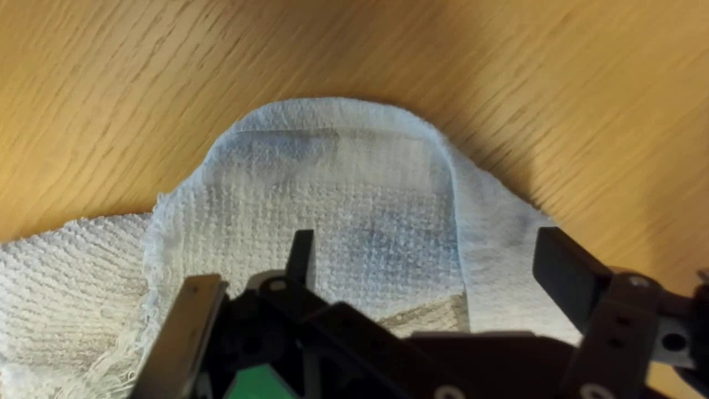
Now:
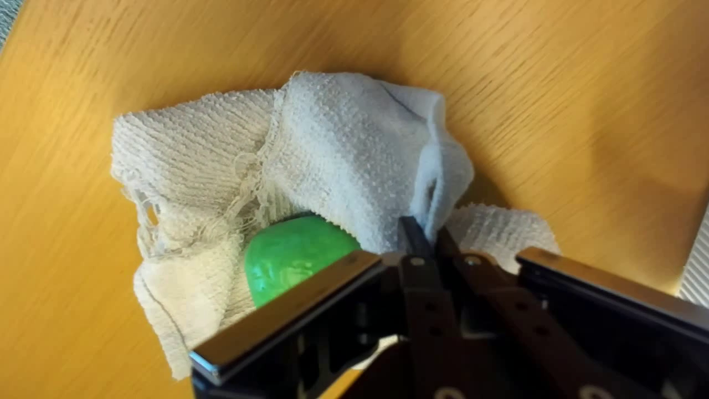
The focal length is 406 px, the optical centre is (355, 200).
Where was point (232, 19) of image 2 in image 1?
[178, 80]
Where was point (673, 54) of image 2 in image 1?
out of view
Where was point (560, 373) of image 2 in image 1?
on the gripper
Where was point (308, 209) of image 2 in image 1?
hidden
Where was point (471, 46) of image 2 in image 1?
[476, 112]
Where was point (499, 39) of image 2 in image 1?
[513, 104]
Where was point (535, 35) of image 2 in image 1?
[559, 99]
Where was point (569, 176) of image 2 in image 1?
hidden
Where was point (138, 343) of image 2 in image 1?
out of view
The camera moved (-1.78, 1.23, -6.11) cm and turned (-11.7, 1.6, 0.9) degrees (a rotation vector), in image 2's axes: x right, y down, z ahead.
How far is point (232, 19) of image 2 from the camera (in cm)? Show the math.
Same point in image 1: (178, 80)
Lens distortion: small
With the camera's turn undone = (178, 80) rotated by (11.7, -1.6, -0.9) degrees = (145, -16)
Parallax in x = 145 - 232 = -87 px
Pixels from centre = 145 - 355 = -210 px
Depth = (focal length * move right - pixels from centre * move ahead) / parallax = (406 * (-1.78) - (-210) * (-6.11)) / (-87) = (-722.68 - 1283.1) / (-87) = -2005.78 / (-87) = 23.1 cm
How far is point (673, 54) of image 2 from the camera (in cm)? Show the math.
Same point in image 1: out of view, so can't triangulate
Depth by eye: about 22.7 cm
